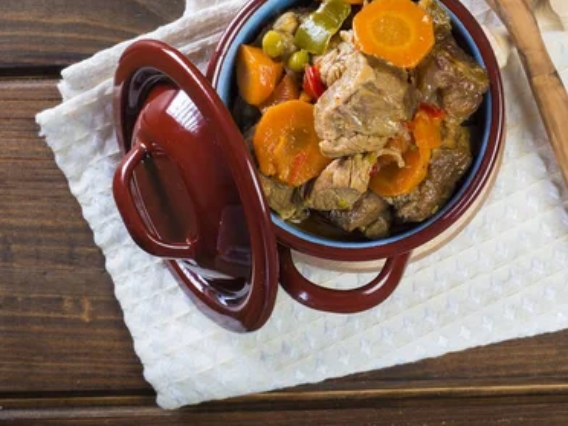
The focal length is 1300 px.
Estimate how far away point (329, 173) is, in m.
0.48
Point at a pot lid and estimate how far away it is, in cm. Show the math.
Location: (191, 187)
Opposite edges: (136, 43), (252, 330)
Apparent size = √((252 - 136)² + (330 - 43)²) = 310 px
Actual size ≈ 11.2 cm
Depth = focal length × actual size / apparent size = 1300 × 11.2 / 310 = 47.0 cm
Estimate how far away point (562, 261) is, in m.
0.57
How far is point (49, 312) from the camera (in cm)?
58.2
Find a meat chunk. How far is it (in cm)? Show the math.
Location: (362, 107)
Opposite edges: (322, 151), (399, 69)
Apparent size = √((399 - 322)² + (151 - 69)²) = 112 px
Actual size ≈ 4.0 cm
Depth = focal length × actual size / apparent size = 1300 × 4.0 / 112 = 46.4 cm
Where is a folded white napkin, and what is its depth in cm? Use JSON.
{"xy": [527, 217], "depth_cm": 56.3}
